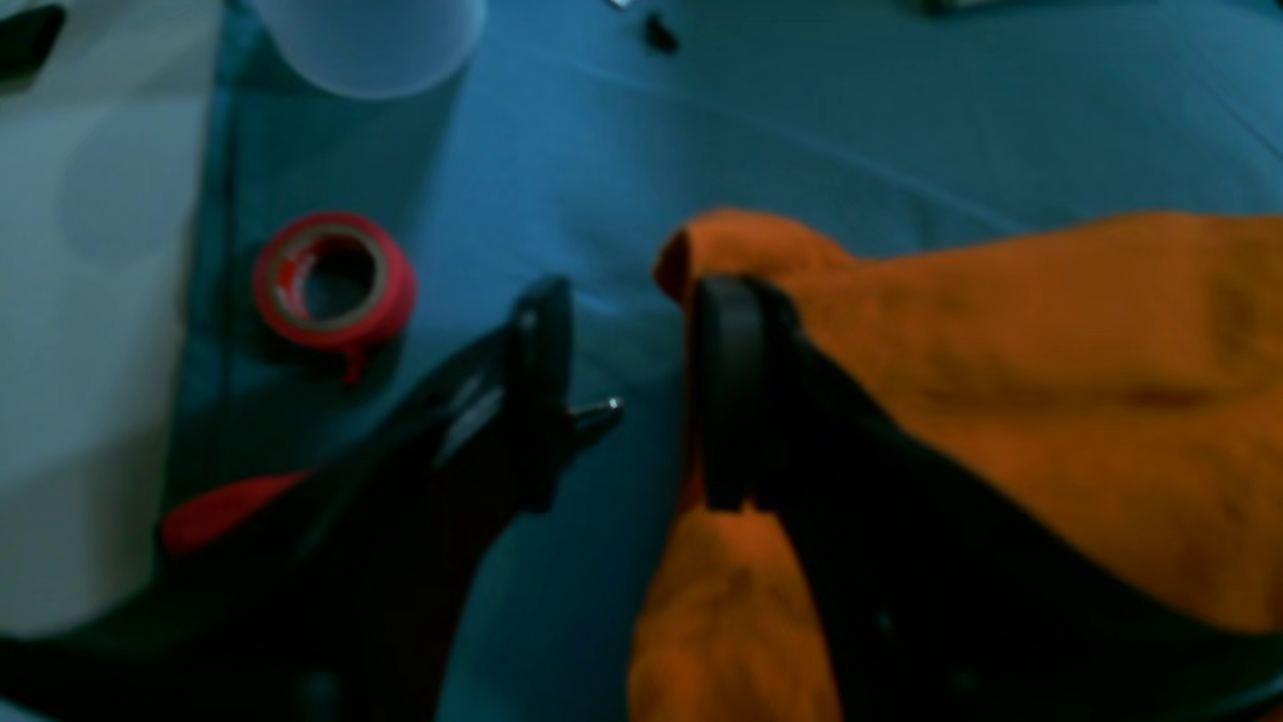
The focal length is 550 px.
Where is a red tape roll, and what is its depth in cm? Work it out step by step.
Location: (323, 234)
Edges: (277, 234), (392, 336)
Size in pixels = √((392 - 277)² + (336 - 234)²) = 154 px
True size ≈ 5.3 cm
Distance = focal length · true size / size in pixels = 550 · 5.3 / 154 = 18.9 cm
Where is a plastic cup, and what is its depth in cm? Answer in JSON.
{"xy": [376, 48], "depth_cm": 19.6}
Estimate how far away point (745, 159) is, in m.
0.210
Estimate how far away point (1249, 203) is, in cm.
21.0
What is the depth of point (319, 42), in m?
0.188
